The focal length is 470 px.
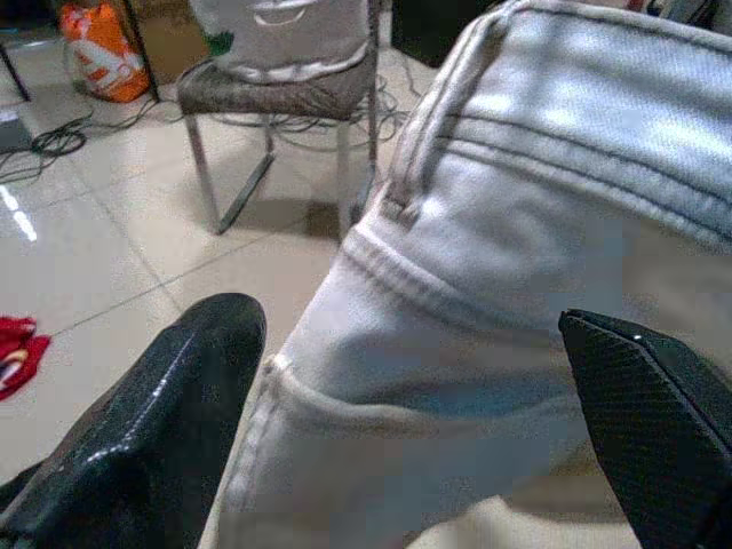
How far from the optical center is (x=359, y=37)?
109.1 cm

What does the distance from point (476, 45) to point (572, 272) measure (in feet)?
0.217

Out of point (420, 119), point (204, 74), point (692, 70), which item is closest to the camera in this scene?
point (692, 70)

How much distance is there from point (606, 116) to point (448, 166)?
40 mm

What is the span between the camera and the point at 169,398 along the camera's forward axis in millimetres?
64

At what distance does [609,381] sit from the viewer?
8.4cm

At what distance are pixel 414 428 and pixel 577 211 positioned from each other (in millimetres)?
83

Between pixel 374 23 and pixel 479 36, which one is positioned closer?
pixel 479 36

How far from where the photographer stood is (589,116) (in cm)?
11.2

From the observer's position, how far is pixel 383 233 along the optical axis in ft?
0.462

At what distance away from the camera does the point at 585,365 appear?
9.4 cm

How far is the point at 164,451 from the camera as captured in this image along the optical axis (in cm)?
6.1

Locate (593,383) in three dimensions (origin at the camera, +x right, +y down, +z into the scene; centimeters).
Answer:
(4.4, 2.2, 9.0)

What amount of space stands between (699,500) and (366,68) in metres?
1.198

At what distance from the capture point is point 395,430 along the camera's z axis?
14.9 cm

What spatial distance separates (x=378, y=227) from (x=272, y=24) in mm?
943

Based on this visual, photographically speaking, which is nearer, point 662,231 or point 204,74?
point 662,231

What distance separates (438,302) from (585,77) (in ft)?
0.224

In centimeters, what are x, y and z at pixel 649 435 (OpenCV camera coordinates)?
(4.4, 2.5, 7.2)

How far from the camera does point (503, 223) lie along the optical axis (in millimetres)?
122

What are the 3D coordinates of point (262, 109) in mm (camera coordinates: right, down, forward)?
(-237, -364, 1025)

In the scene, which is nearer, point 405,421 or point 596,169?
point 596,169

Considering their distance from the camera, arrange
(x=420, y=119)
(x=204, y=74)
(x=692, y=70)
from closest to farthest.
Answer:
(x=692, y=70) < (x=420, y=119) < (x=204, y=74)
